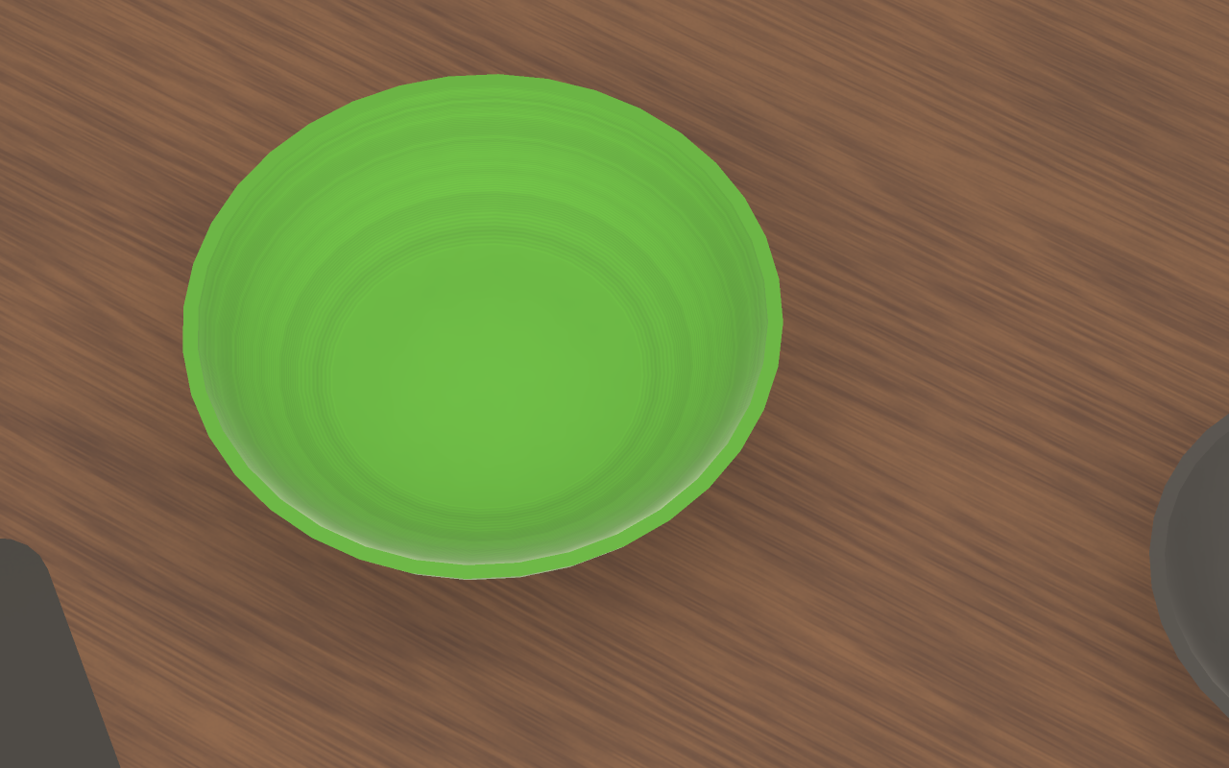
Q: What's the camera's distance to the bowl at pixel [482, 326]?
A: 0.695 meters
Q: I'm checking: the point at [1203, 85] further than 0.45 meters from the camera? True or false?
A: true
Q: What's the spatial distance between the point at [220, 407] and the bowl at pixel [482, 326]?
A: 0.062 meters
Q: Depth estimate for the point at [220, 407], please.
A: 0.663 meters
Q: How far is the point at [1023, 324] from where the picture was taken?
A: 0.699 meters
